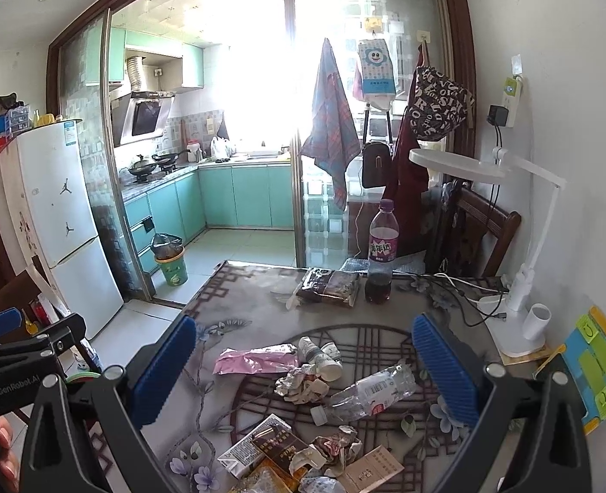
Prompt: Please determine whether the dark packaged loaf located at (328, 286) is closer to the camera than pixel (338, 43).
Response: yes

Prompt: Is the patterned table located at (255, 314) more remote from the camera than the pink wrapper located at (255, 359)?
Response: yes

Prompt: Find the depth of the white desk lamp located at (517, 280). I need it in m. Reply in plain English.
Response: From the viewpoint of this photo, the white desk lamp located at (517, 280) is 0.474 metres away.

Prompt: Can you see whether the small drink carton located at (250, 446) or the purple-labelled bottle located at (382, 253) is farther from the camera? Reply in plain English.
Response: Comparing the purple-labelled bottle located at (382, 253) and the small drink carton located at (250, 446), the more distant object is the purple-labelled bottle.

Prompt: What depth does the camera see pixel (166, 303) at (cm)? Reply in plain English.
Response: The camera sees pixel (166, 303) at a depth of 178.9 centimetres.

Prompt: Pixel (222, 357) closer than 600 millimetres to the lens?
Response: yes

